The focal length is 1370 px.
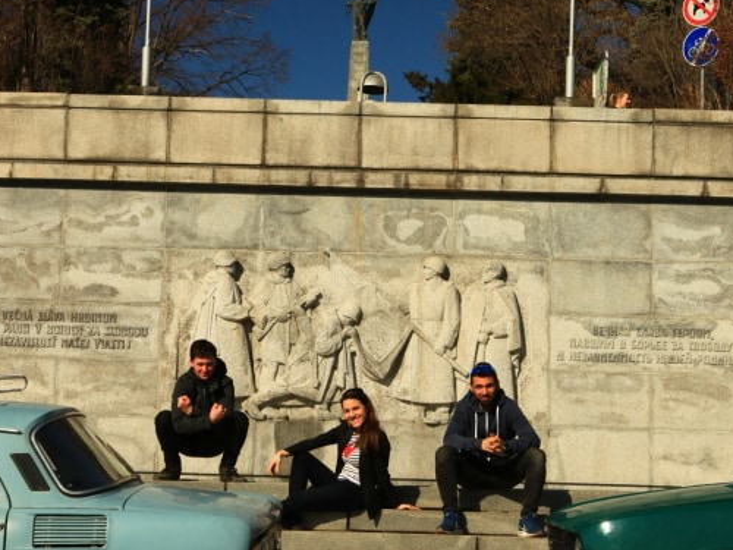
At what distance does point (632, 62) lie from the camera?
114 ft

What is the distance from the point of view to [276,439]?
49.3ft

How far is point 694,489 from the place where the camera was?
8.60 metres

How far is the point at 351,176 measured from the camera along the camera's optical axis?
15388 millimetres

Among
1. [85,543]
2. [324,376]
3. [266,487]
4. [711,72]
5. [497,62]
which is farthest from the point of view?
[497,62]

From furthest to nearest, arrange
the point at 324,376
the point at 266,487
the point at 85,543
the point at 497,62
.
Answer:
1. the point at 497,62
2. the point at 324,376
3. the point at 266,487
4. the point at 85,543

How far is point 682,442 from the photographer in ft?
49.5

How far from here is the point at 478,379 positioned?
11.1 m

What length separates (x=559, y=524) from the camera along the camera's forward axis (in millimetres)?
8417

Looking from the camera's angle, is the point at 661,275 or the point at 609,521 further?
the point at 661,275

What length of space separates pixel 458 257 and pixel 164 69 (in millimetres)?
28969

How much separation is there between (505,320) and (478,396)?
3.98 metres

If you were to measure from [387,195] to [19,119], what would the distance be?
4.26m

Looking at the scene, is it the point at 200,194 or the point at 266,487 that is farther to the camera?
the point at 200,194

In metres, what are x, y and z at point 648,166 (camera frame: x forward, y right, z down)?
(15.40, 3.16, -1.21)

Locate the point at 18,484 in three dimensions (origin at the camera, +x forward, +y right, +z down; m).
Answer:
(7.48, -1.91, 1.15)

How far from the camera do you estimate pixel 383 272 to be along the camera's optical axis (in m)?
15.4

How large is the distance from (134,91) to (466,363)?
1134 cm

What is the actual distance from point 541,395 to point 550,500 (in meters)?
3.09

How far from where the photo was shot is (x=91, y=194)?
15526 mm

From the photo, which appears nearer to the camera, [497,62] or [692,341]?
[692,341]

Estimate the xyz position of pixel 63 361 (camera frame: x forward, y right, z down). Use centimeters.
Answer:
(1522, -337, 96)

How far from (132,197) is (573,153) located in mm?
5005
